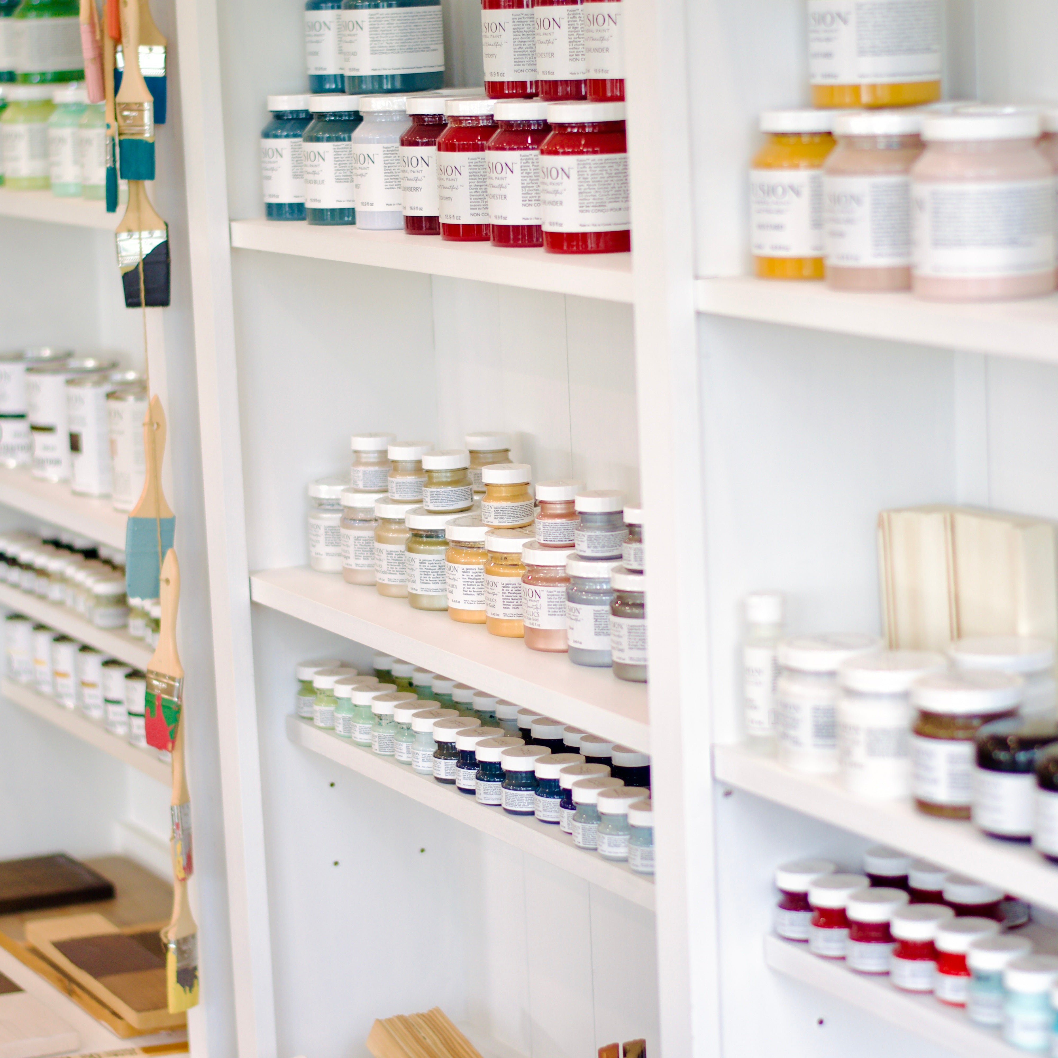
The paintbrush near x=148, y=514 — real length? 0.20 metres
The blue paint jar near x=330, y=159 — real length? 0.12 metres
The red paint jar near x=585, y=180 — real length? 0.12 metres
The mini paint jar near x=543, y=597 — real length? 0.11 metres
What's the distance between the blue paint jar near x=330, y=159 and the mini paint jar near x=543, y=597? 0.46 metres
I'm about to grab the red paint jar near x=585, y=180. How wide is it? 0.07 metres
